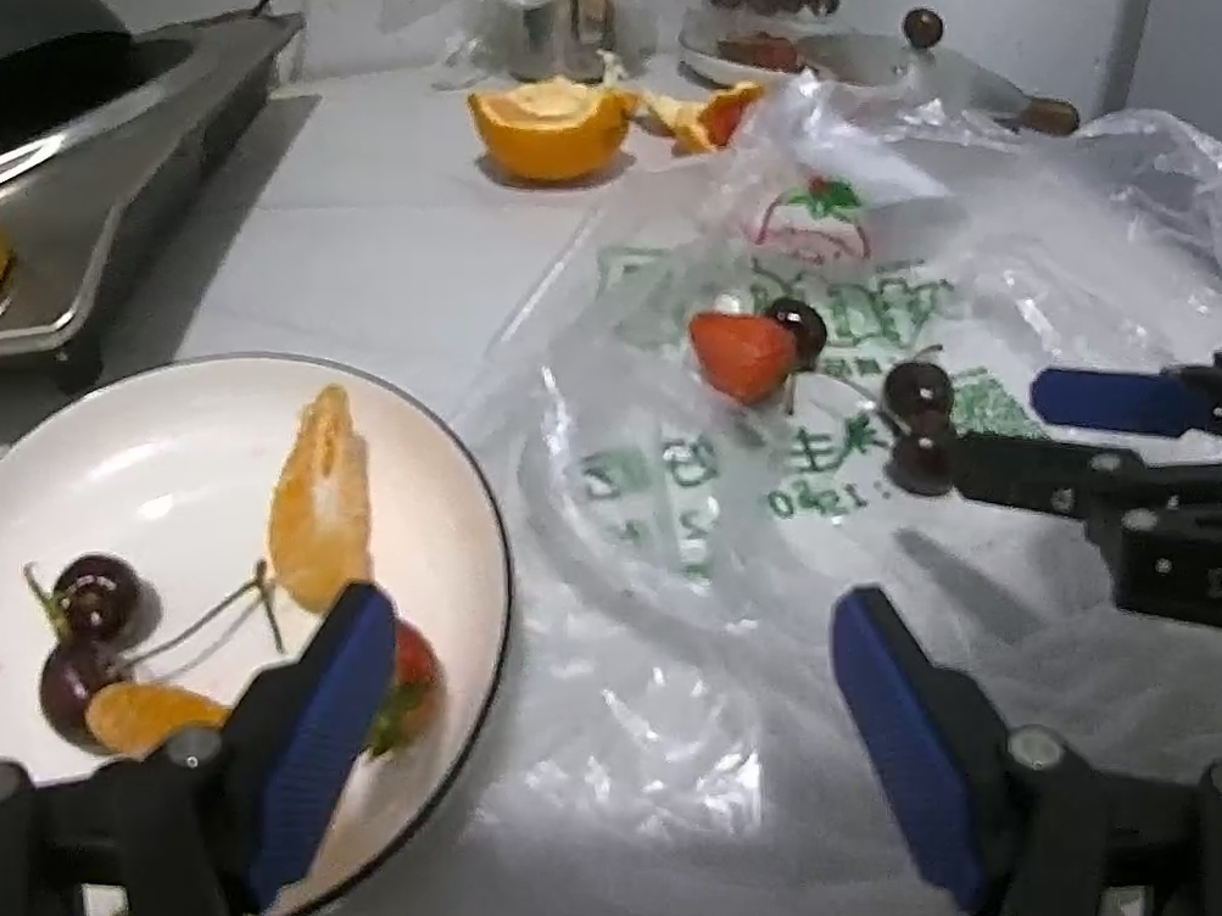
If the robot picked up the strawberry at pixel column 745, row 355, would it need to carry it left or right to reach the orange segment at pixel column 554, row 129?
left
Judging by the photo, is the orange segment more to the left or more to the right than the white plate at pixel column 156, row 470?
right
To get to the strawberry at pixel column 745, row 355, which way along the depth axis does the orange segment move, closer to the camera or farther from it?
closer
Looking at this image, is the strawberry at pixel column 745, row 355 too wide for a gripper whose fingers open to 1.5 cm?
yes
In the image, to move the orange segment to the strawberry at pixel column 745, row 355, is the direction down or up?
down
